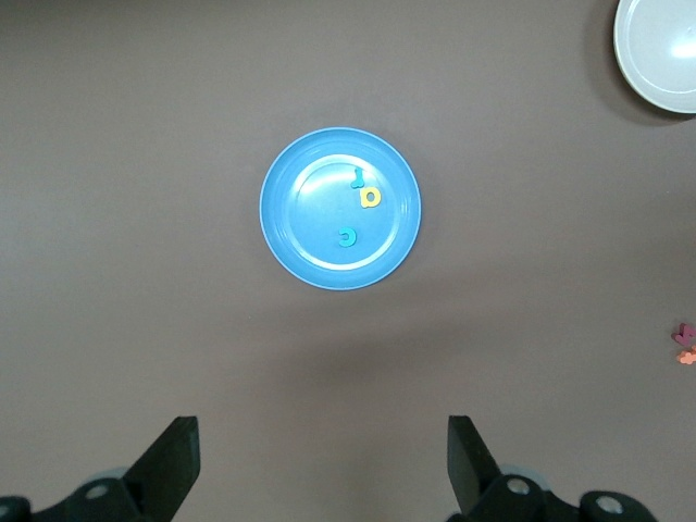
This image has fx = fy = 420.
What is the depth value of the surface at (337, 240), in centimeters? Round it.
Depth: 54 cm.
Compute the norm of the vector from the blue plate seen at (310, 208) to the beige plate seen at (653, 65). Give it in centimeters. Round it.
Looks like 44 cm.
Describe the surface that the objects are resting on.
The objects are resting on a plain, smooth, grey-brown surface.
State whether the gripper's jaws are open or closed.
The gripper's jaws are open, with a wide gap between them.
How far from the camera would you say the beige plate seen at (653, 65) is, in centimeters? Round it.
It's 50 cm away.
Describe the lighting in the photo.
The lighting is soft and somewhat dim, with faint shadows on the surface and glossy reflections on the plates.
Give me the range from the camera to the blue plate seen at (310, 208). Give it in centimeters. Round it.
It's about 53 cm away.
